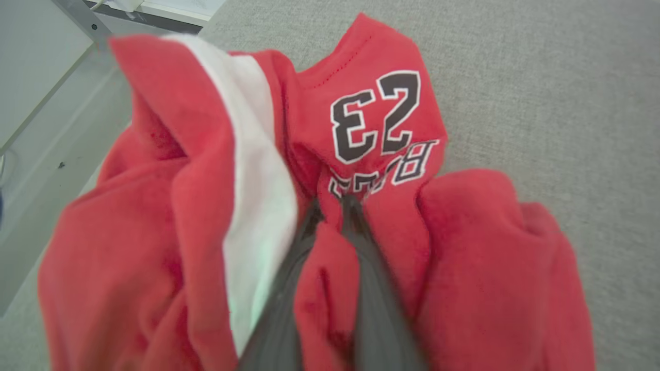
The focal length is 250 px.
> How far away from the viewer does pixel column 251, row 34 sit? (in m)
0.151m
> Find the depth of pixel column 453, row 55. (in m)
0.129m
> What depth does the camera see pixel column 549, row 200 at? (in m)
0.098m
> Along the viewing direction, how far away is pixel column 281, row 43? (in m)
0.146m
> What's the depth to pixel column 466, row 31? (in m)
0.135m
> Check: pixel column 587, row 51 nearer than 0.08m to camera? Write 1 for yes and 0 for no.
0
